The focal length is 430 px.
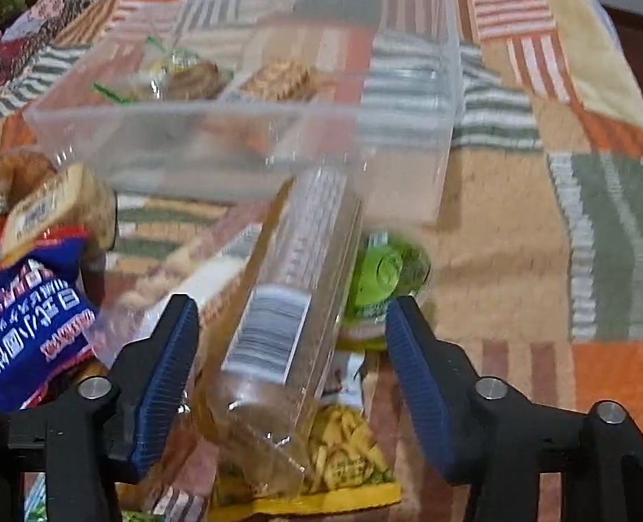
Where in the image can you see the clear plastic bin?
(247, 133)

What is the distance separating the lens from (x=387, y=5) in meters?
0.258

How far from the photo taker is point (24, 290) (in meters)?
0.163

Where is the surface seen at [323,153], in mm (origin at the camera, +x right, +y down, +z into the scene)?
(1, -49, 192)

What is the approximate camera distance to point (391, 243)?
0.175m

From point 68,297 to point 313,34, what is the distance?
309mm

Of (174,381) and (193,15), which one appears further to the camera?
(193,15)

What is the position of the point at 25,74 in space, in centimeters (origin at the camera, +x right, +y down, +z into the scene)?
(-60.6, -36.4, 65.4)

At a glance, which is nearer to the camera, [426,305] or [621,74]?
[426,305]

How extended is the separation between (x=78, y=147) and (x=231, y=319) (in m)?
0.172

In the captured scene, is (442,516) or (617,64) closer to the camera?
(442,516)

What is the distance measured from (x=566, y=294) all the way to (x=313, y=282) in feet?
0.427

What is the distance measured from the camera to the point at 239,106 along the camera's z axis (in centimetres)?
18.0

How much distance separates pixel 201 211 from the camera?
9.39 inches

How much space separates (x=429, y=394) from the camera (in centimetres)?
8.3

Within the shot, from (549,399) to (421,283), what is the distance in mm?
80

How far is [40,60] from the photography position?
1.571 feet

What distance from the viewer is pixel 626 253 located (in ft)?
0.587
